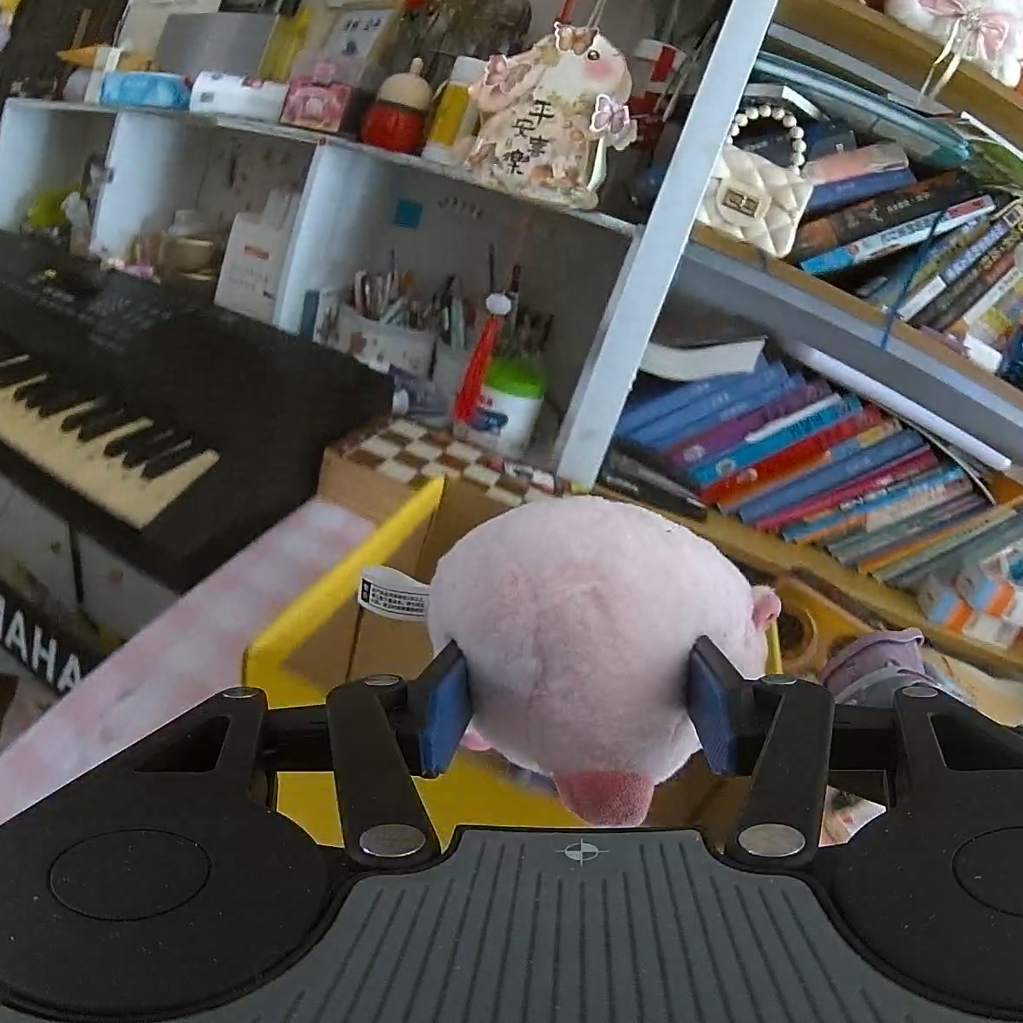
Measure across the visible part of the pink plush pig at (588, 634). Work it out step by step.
Physical size ≈ 6.5 cm
Endpoints: (499, 753), (673, 521)
Apparent size = √((673 − 499)² + (753 − 521)²) = 290 px
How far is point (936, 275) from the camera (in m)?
0.624
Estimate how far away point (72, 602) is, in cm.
96.2
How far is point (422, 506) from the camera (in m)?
0.393
